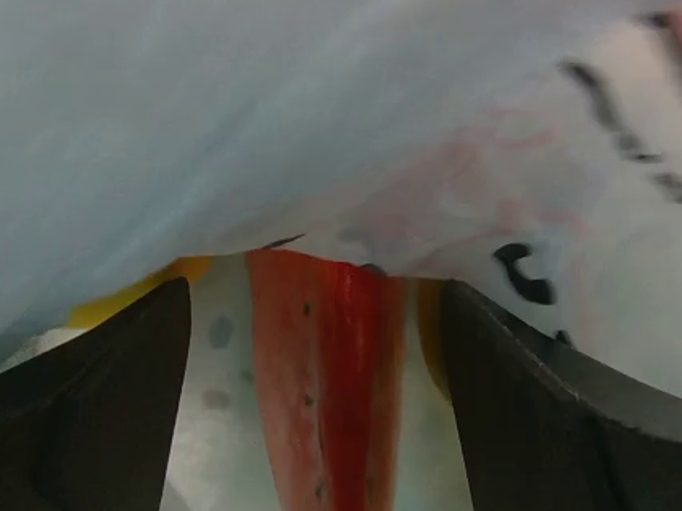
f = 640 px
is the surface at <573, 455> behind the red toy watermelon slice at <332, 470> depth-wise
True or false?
False.
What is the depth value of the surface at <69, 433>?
About 7.8 centimetres.
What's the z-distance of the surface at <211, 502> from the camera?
About 19.5 centimetres.
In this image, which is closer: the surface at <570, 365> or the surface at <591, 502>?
The surface at <591, 502>.
